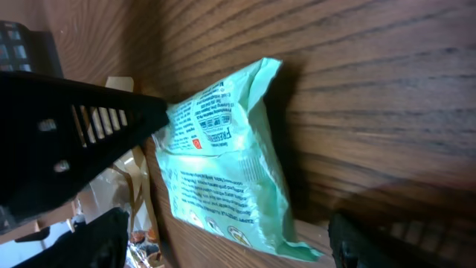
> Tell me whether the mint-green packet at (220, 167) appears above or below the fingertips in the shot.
above
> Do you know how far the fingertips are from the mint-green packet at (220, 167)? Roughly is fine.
around 2 cm
